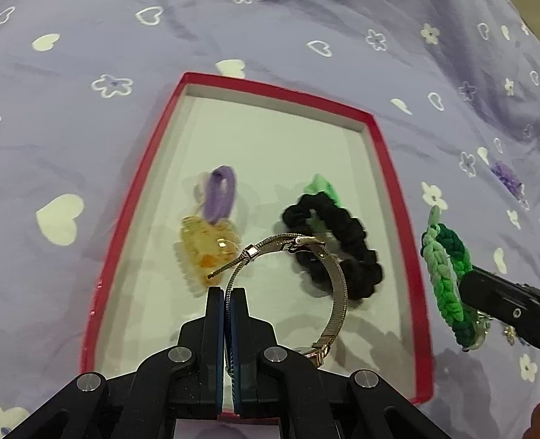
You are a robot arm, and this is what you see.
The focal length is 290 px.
> How far is the point at (268, 383) from me, looking through this camera in centimetres? Answer in a sentence.
It's about 7.1 cm away.
> Given the point at (128, 107) and the point at (247, 379), return the one closer to the camera. Answer in a sentence.
That's the point at (247, 379).
> What's the depth of the point at (330, 191) in this frame in centimetres? Answer in a sentence.
I'd estimate 24.3 cm.
> Need depth of the point at (273, 162) from the camera. Use centimetres. Tell me briefly.
Maybe 26.0 cm.
> From the viewpoint of this shot, is the point at (43, 226) under 7 cm away? Answer yes or no.
No
> Are the camera and the point at (253, 132) less than 50 cm apart? Answer yes or no.
Yes
> distance the point at (268, 383) and the point at (43, 226)
Use centimetres. Answer in a sentence.
They're about 18.1 cm apart.
